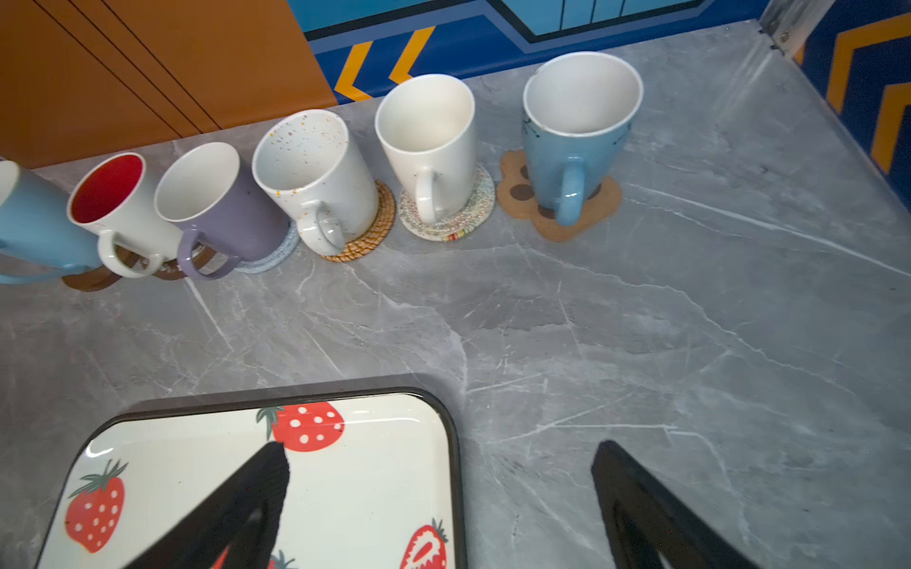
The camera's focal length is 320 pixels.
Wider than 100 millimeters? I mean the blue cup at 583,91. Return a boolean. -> false
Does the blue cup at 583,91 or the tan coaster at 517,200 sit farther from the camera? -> the tan coaster
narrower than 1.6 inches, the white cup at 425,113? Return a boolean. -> false
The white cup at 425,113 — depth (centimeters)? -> around 29.2 centimeters
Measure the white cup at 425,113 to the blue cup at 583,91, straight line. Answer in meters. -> around 0.135 meters
